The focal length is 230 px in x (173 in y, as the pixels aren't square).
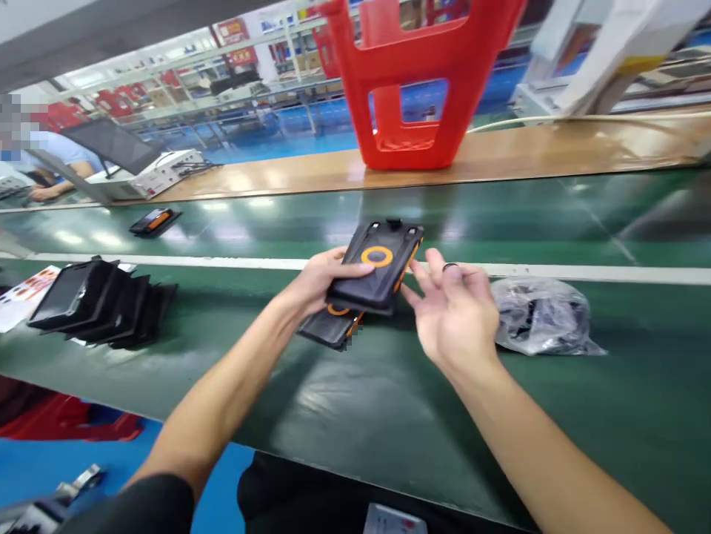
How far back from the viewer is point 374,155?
783mm

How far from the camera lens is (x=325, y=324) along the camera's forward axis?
0.406 metres

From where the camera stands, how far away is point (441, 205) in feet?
2.863

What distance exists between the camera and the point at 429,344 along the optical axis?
268 millimetres

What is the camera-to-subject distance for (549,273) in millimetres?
476

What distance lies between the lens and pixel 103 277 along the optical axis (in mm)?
387

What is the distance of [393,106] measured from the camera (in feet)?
2.873

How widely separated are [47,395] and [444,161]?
62.99 inches

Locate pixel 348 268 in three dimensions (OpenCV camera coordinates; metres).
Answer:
(-0.011, 0.003, 0.294)

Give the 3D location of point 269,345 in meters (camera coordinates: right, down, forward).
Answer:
(-0.109, 0.131, 0.278)

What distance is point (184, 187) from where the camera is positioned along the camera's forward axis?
1051mm

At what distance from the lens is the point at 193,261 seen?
0.594m

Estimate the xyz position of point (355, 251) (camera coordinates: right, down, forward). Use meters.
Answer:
(-0.003, -0.028, 0.335)
